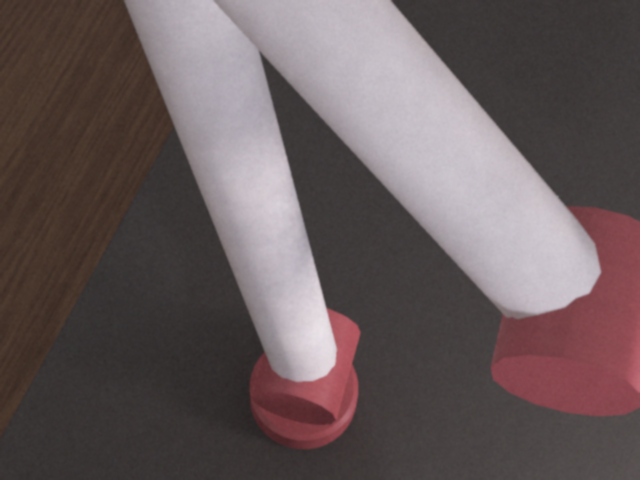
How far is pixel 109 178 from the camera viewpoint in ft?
6.783

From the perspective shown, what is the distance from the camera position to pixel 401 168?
1.713 ft

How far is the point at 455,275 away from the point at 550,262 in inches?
23.19

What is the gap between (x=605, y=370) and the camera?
1.783 ft

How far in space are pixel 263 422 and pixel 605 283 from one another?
20.82 inches

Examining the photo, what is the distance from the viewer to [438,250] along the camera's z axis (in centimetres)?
114.4

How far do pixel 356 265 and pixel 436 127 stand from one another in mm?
625

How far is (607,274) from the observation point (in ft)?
1.837

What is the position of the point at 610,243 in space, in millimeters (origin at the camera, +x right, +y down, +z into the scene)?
(128, 2, 566)

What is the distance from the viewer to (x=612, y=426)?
3.555 ft

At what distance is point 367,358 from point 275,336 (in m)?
0.233

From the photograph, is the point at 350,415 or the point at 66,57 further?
the point at 66,57

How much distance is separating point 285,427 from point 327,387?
88mm

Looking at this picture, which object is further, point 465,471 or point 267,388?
point 465,471

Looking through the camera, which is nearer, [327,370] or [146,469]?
[327,370]

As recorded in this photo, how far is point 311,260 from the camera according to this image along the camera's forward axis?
2.715 ft

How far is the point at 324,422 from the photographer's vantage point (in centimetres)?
99.7

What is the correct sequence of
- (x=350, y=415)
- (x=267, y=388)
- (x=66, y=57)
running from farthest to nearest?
(x=66, y=57) > (x=350, y=415) > (x=267, y=388)

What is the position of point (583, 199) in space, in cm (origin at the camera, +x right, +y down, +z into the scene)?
(24.0, -3.7, 117.0)

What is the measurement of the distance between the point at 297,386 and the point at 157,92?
4.119ft

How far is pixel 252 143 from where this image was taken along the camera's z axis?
0.656 m

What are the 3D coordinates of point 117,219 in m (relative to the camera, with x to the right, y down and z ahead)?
(-0.322, -0.033, 2.039)

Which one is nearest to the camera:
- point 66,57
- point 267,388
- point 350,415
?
point 267,388
